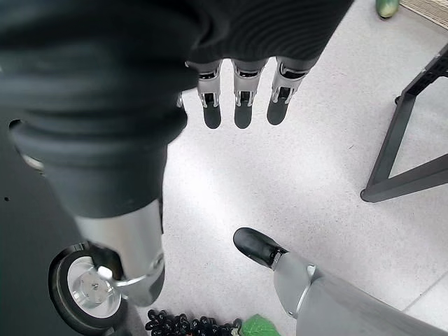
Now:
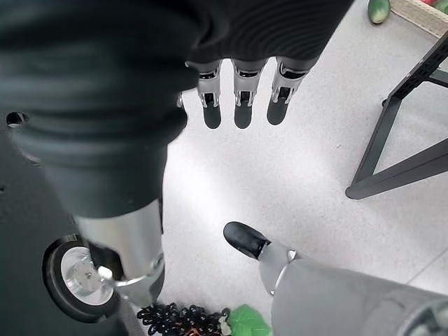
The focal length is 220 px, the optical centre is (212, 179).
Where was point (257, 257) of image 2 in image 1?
[270, 265]
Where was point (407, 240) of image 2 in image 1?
[427, 244]
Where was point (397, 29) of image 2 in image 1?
[407, 23]
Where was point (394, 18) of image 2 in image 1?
[403, 12]
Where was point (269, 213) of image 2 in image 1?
[280, 218]
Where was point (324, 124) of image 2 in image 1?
[335, 124]
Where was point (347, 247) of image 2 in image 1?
[364, 253]
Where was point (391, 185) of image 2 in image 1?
[413, 188]
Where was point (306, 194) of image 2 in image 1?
[318, 197]
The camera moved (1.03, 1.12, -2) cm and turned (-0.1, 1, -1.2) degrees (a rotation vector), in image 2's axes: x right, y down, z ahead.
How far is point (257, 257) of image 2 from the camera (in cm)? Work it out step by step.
Same point in image 1: (270, 265)
Lens distortion: small
With the camera's turn undone = (270, 265) rotated by (0.1, -1, 1.2) degrees = (264, 265)
Shift in y = 265 - 257 = 8 px, too small to triangulate
Depth by eye ≈ 52.9 cm
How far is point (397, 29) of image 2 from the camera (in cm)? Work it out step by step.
Same point in image 1: (407, 23)
Lens distortion: small
With the camera's turn undone = (407, 23) rotated by (0.1, -1, 1.2) degrees = (404, 29)
Shift in x = 404 - 397 = 7 px, too small to triangulate
Depth by eye ≈ 71.5 cm
